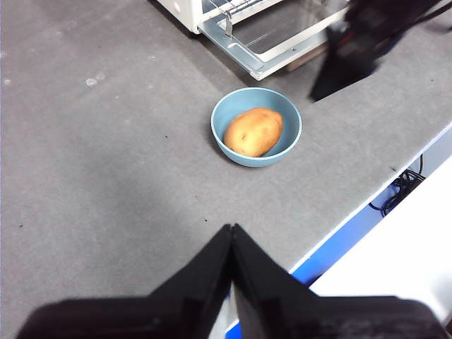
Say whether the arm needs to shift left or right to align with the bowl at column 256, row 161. right
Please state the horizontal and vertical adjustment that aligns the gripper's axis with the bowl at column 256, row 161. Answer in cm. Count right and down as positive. [3.1, 6.3]
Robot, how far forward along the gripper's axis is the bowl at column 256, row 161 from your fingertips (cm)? 28.6
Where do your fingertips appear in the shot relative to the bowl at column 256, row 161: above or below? below
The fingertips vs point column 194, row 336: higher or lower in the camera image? higher
